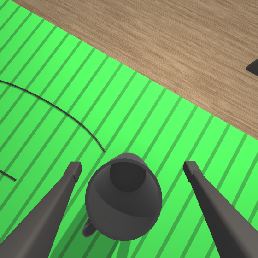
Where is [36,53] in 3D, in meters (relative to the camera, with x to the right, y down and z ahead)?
(-0.190, -0.154, 0.260)

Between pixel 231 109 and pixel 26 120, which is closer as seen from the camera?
pixel 26 120

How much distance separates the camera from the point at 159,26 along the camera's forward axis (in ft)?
4.15

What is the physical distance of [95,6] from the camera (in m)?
1.31

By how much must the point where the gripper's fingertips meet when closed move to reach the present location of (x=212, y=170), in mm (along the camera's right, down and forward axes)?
(142, 37, 100)

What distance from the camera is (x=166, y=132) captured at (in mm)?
231

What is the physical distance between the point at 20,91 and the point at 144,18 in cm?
151.6

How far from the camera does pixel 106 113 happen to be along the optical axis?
0.783 ft

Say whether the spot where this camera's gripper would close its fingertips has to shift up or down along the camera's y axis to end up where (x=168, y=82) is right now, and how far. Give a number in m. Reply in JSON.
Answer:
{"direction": "up", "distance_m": 0.470}

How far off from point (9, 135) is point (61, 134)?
0.322ft

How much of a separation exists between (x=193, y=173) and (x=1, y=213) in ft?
1.03

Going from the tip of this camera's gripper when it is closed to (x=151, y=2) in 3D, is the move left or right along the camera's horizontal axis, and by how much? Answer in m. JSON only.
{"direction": "right", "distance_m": 0.222}

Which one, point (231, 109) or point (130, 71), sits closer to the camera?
point (130, 71)

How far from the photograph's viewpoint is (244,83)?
1.16 meters

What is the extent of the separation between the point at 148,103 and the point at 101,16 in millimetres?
1557

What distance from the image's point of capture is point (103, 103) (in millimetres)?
242

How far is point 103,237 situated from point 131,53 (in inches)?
54.12

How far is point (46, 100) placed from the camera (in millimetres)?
242

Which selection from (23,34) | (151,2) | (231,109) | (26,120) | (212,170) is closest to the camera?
(212,170)

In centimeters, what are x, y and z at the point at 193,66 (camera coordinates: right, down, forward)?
(60.7, -59.0, 119.7)

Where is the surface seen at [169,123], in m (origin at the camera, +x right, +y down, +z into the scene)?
(0.075, -0.011, 0.233)

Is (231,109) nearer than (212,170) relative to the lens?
No

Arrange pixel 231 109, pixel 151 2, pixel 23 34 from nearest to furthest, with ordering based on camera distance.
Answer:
1. pixel 23 34
2. pixel 231 109
3. pixel 151 2

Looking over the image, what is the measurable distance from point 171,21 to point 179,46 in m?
0.29

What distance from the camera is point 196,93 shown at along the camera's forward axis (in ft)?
3.81

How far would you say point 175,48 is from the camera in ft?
4.03

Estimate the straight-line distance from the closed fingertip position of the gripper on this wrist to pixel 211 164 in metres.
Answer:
0.18
